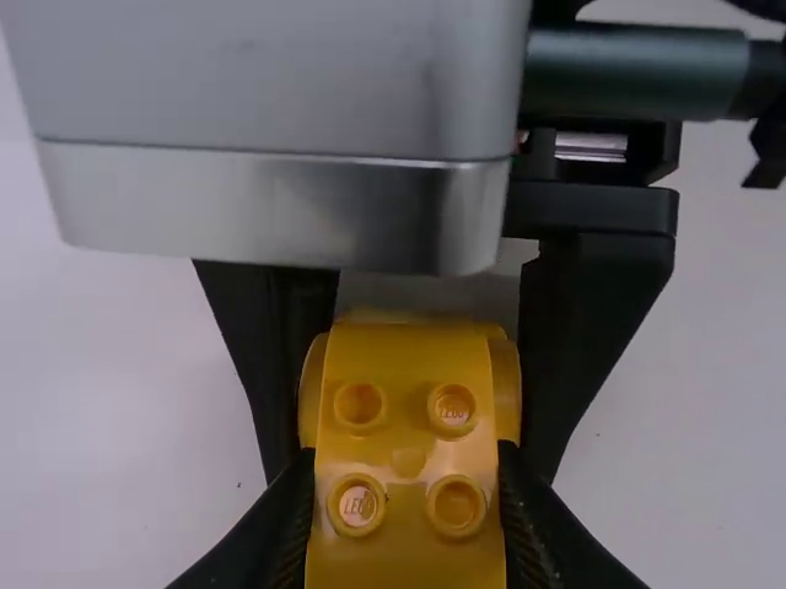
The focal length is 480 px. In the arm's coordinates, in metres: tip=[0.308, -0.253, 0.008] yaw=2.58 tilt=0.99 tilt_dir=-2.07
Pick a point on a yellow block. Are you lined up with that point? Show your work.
Yellow block: pixel (408, 404)
Where the gripper would land, going straight down: (406, 472)
Error right in the picture ≈ 0.002 m
Error up in the picture ≈ 0.010 m
Picture right, in the arm's axes = (cos(yaw), sin(yaw)) = (cos(2.58), sin(2.58)) = (-0.846, 0.533)
Picture up, in the arm's axes = (-sin(yaw), cos(yaw)) = (-0.533, -0.846)
Move = error right * picture right + error up * picture up = 0.002 * (-0.846, 0.533) + 0.010 * (-0.533, -0.846) = (-0.007, -0.007) m
Target = tip + move = (0.308, -0.253) + (-0.007, -0.007) = (0.301, -0.260) m
Distance to move = sqrt((-0.007)^2 + (-0.007)^2) = 0.010 m
Lined up (within 0.02 m)? 0.010 < 0.02, so yes
